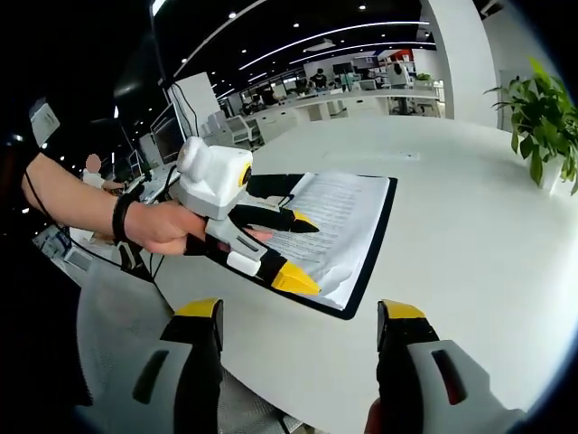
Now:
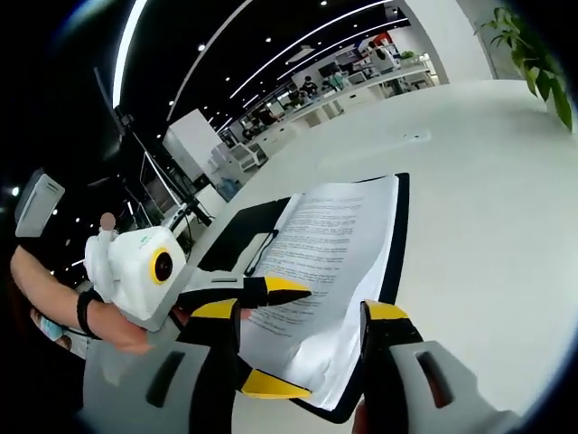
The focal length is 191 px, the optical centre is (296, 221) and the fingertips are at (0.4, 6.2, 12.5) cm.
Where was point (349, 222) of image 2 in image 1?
[352, 198]
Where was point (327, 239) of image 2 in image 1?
[336, 205]
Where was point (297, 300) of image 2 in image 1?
[310, 234]
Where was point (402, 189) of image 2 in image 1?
[391, 188]
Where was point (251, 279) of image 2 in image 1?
[284, 209]
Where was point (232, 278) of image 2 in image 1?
[271, 205]
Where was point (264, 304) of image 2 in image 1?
[287, 229]
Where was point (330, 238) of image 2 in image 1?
[338, 205]
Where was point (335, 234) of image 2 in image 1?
[342, 203]
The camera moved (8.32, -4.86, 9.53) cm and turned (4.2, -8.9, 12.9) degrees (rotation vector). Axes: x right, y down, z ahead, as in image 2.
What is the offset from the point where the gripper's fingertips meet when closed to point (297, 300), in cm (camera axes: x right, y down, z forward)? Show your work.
Match in image 1: (310, 234)
Lens distortion: small
With the camera's turn undone = (310, 234) rotated by (-4.2, 8.9, -12.9) degrees = (345, 242)
Disparity in y = 242 - 300 = -58 px
Pixels from centre = 242 - 221 = 21 px
Depth = (focal length × move down - pixels from centre × move ahead) / disparity = (191 × (-4.86) - 21 × 9.53) / (-58) = (-928.26 - 200.13) / (-58) = -1128.39 / (-58) = 19.5 cm
Right of the camera ≈ 0.1 cm
Down from the camera ≈ 8.7 cm
From the fingertips = (right, down, depth) - fingertips = (0.1, 8.7, 19.5) - (0.4, 6.2, 12.5) = (-0.3, 2.5, 7.0) cm
If I closed now, would that point be between the fingertips? no
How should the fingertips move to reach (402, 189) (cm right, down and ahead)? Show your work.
Match in image 1: (391, 188)
Lens distortion: large, but it mostly cancels out here
With the camera's turn undone = (391, 188) rotated by (-4.2, 8.9, -12.9) degrees = (420, 174)
Disparity in x = 420 - 402 = 18 px
Pixels from centre = 420 - 296 = 124 px
Depth = (focal length × move right - pixels from centre × move ahead) / disparity = (191 × 8.32 - 124 × 9.53) / 18 = (1589.12 - 1181.72) / 18 = 407.4 / 18 = 22.6 cm
Right of the camera ≈ 14.2 cm
Down from the camera ≈ -4.3 cm
From the fingertips = (right, down, depth) - fingertips = (14.2, -4.3, 22.6) - (0.4, 6.2, 12.5) = (13.8, -10.5, 10.1) cm
If I closed now, would that point be between the fingertips? no
